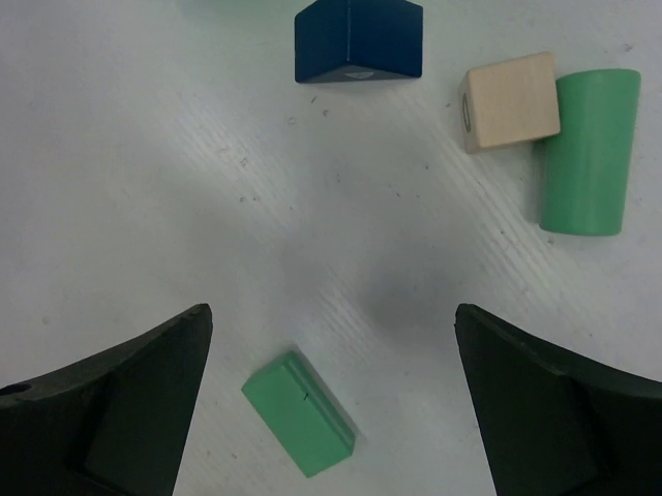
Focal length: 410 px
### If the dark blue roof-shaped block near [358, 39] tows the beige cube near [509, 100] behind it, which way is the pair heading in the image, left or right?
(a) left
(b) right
(a)

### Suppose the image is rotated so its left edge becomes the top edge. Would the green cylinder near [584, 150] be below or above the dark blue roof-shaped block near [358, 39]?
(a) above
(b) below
(b)

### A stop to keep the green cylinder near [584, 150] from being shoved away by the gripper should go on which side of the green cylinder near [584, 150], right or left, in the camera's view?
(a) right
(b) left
(a)

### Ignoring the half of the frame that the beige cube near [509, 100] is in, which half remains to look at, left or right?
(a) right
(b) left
(b)

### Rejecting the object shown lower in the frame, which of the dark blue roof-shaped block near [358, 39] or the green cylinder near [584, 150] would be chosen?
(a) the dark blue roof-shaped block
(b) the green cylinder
(a)

